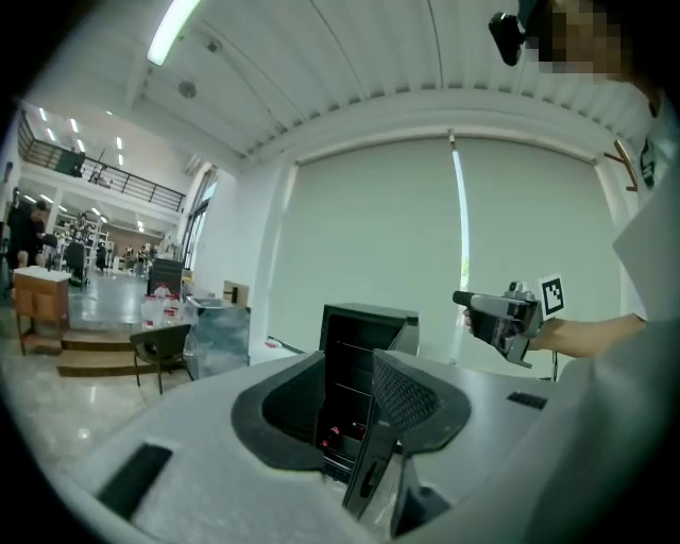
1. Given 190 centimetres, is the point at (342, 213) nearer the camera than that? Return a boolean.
True
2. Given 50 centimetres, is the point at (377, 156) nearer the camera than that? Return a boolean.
False
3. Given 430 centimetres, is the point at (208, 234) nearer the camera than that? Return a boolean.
True
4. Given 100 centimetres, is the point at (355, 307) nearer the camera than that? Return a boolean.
True
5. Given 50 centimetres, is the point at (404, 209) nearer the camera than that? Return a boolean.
False
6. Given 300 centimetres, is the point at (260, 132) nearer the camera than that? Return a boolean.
True
